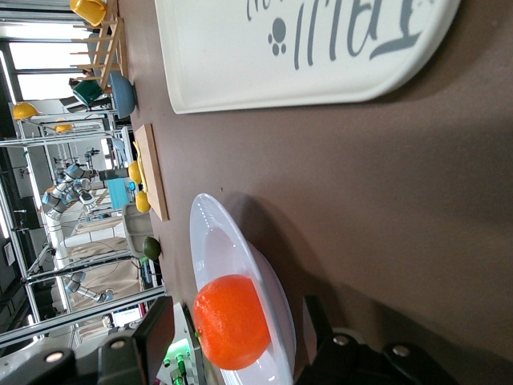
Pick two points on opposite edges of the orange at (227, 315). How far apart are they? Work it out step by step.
True span ≈ 6.8 cm
Edges: (216, 278), (245, 368)
Apparent span = √((245 − 216)² + (368 − 278)²) = 95 px
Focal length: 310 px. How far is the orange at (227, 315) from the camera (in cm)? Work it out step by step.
Distance = focal length × true span / apparent span = 310 × 6.8 / 95 = 22.2 cm
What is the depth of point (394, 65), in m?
0.109
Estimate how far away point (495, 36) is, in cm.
8.3
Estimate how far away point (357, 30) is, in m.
0.122
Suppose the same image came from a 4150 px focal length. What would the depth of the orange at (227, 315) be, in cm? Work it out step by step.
Distance = focal length × true span / apparent span = 4150 × 6.8 / 95 = 297.1 cm
